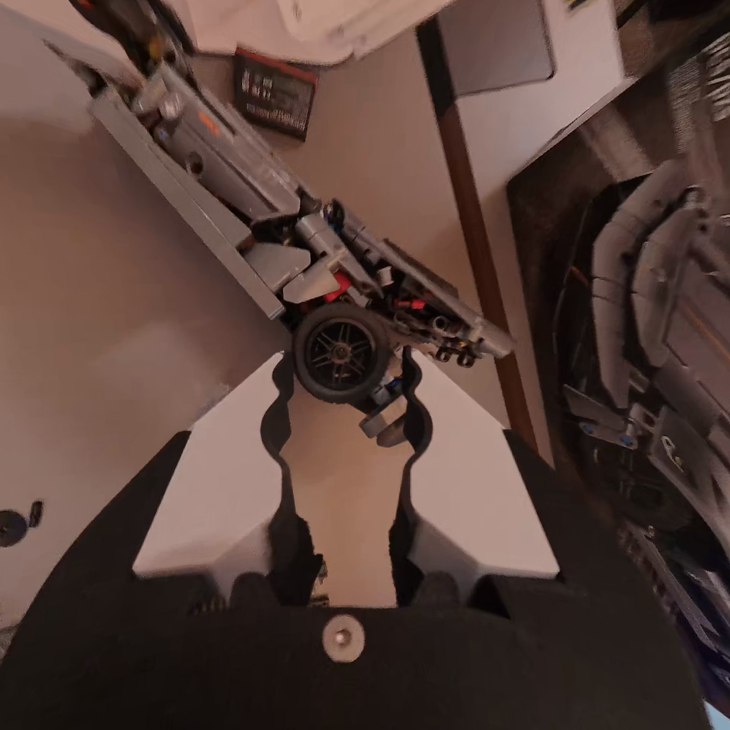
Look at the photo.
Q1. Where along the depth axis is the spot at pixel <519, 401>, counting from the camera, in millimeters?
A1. 320

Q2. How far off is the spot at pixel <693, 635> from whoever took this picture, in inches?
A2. 9.2

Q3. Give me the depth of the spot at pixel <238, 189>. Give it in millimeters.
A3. 149

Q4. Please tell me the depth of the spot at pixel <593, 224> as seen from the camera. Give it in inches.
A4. 9.6

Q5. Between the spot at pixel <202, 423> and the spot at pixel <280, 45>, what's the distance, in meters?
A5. 0.293

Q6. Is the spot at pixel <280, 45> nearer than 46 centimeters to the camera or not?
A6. Yes

